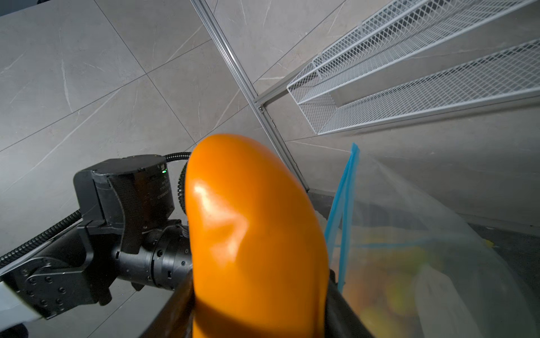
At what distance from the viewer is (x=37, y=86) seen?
48.0cm

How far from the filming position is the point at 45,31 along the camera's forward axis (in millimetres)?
482

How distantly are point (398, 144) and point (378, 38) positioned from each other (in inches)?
9.02

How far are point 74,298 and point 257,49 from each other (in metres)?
0.653

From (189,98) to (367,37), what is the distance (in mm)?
547

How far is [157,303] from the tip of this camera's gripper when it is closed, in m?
0.778

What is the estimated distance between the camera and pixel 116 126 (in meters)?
0.566

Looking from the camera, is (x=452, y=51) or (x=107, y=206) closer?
(x=107, y=206)

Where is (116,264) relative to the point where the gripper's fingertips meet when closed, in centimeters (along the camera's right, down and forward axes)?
(-13.0, 2.9, 7.5)

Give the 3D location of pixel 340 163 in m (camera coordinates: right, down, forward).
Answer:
(0.267, -0.019, 0.626)

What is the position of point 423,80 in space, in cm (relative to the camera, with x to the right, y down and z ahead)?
(27.9, -14.2, 32.1)

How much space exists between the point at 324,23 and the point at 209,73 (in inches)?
16.91

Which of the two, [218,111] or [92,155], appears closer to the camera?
[92,155]

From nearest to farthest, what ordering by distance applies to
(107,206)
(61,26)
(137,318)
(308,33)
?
(107,206) < (308,33) < (61,26) < (137,318)

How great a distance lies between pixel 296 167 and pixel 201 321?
0.802 m

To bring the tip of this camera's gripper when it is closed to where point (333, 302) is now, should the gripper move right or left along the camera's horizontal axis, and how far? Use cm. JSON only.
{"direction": "right", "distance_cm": 2.7}

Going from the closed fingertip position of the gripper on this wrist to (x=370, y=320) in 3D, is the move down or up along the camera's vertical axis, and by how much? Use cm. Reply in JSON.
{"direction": "down", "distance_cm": 16.9}

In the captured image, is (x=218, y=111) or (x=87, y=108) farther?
(x=218, y=111)

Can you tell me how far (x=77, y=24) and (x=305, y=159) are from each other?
799 mm

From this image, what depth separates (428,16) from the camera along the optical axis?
0.273 metres

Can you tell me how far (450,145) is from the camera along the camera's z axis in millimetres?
365

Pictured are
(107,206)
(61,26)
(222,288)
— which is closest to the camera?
(222,288)

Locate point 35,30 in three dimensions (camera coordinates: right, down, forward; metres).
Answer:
(-0.563, -0.326, 0.473)

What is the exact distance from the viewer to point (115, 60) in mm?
555

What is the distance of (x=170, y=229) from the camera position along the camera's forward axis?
7.24 inches

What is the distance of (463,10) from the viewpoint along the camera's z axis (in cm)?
22.1

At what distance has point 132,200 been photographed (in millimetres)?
156
